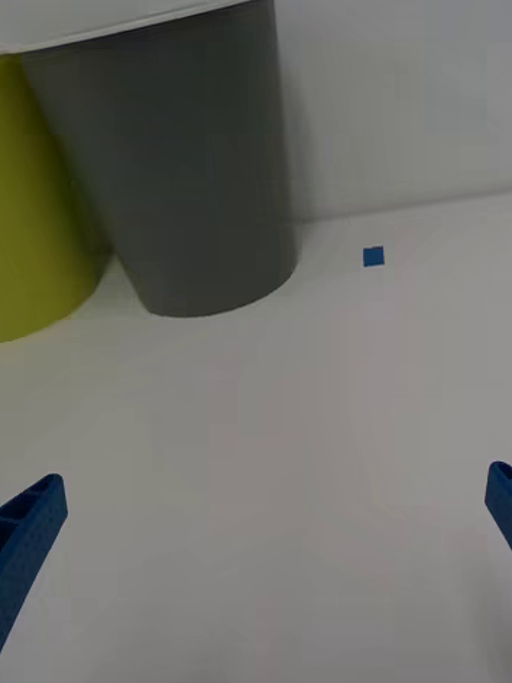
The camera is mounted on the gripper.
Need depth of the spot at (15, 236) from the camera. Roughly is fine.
489 millimeters

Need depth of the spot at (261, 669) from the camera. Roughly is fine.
237 millimeters

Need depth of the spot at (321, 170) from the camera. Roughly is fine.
593 millimeters

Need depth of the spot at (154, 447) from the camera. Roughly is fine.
366 millimeters

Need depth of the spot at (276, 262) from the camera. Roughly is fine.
497 millimeters

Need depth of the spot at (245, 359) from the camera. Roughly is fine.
429 millimeters

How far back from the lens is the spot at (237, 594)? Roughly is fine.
269 millimeters

